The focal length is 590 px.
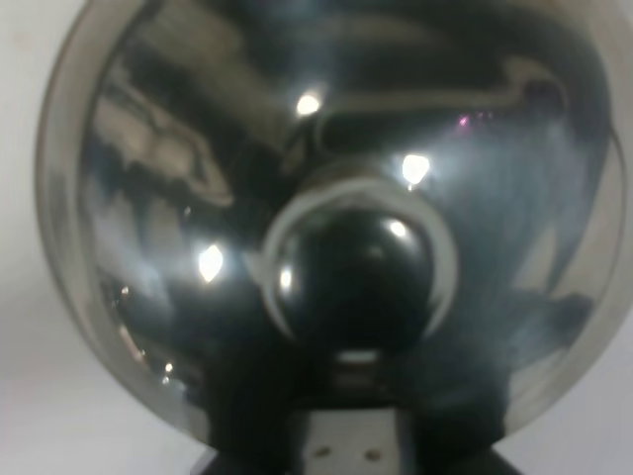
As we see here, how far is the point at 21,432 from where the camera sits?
23.5 cm

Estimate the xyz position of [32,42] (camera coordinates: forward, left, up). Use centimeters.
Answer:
(14.7, 6.9, 4.9)

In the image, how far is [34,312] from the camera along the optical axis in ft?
0.652

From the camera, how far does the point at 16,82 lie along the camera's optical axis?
0.490 feet

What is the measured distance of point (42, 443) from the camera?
244 millimetres

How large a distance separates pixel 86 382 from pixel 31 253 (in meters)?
0.074

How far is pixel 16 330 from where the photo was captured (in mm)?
200

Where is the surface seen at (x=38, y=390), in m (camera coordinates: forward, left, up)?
(0.225, 0.104, -0.055)

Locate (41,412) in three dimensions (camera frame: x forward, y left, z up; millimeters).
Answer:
(232, 106, -66)

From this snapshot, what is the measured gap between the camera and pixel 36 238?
0.588 ft

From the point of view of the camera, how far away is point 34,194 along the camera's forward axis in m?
0.170

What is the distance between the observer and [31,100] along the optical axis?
0.505 ft

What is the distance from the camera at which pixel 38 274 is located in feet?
0.619
